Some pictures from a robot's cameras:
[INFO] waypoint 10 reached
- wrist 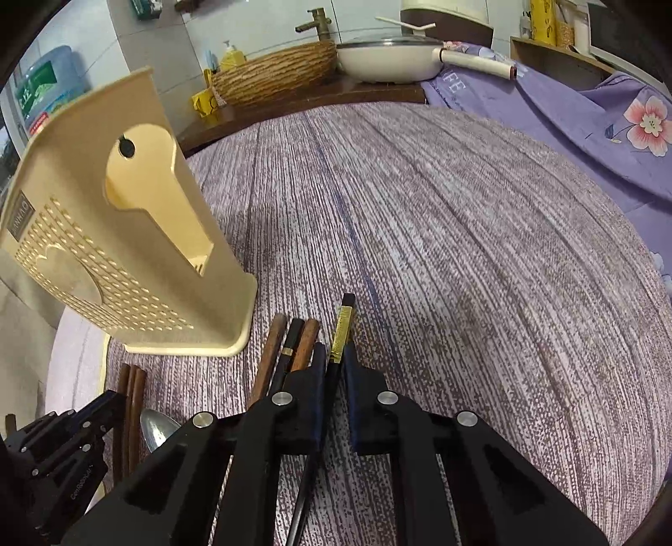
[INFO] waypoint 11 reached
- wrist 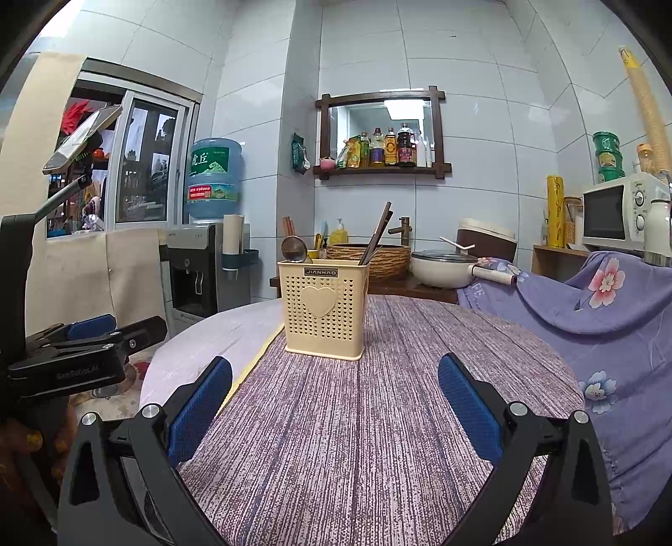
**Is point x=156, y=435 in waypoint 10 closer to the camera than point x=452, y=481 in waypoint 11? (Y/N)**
Y.

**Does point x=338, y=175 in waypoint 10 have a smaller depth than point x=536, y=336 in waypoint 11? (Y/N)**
Y.

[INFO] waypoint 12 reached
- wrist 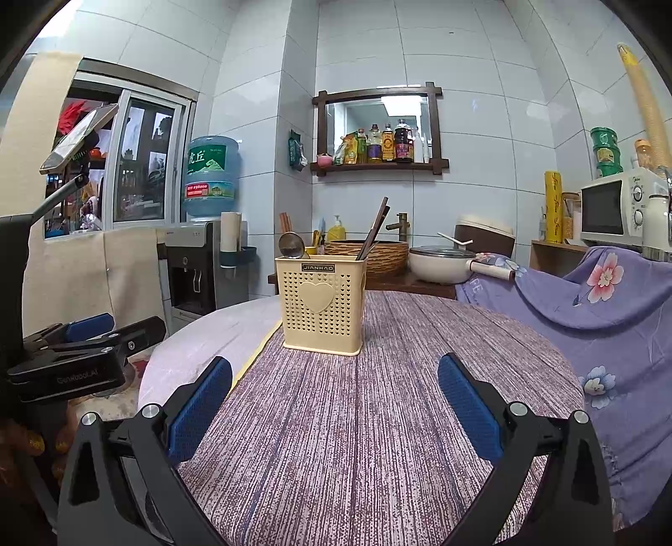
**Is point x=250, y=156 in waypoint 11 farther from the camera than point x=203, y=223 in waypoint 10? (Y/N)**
Y.

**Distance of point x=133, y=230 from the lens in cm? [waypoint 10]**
Approx. 7.3 cm.

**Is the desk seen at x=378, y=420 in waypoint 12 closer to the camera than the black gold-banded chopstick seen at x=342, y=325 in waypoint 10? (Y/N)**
N.

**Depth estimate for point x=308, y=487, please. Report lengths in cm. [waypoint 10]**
Approx. 9.5 cm.

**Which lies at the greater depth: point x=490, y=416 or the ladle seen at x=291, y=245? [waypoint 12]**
The ladle seen at x=291, y=245.

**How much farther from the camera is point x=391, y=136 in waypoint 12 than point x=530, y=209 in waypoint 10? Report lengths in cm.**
103.2 cm.

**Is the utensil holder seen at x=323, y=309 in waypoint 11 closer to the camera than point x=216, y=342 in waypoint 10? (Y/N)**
N.

